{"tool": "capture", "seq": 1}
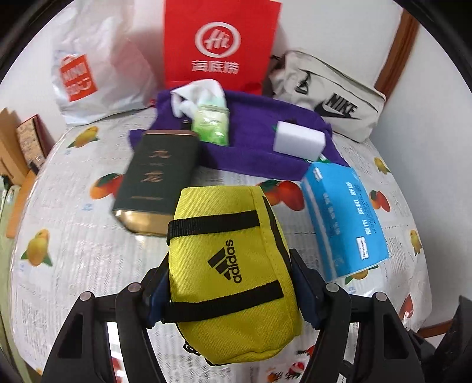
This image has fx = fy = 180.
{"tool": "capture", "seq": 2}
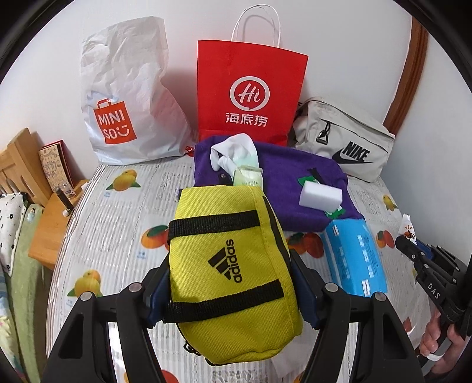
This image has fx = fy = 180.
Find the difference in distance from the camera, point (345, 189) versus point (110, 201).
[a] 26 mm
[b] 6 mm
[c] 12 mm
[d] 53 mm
d
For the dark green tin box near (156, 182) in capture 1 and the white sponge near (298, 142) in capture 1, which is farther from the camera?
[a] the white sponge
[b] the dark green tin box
a
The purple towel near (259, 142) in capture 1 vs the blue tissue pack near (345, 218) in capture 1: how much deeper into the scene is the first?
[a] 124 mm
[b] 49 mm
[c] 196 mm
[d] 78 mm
a
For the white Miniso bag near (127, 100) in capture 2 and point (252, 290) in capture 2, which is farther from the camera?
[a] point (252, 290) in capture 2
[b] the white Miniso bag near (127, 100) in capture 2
b
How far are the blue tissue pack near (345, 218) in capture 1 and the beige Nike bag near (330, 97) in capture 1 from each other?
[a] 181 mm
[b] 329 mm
b
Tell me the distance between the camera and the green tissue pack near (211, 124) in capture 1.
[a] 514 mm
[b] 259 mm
b
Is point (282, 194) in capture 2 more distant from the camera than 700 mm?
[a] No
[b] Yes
a
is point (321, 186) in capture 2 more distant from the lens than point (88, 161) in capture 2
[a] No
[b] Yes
a
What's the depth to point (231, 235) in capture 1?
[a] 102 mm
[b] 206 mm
a
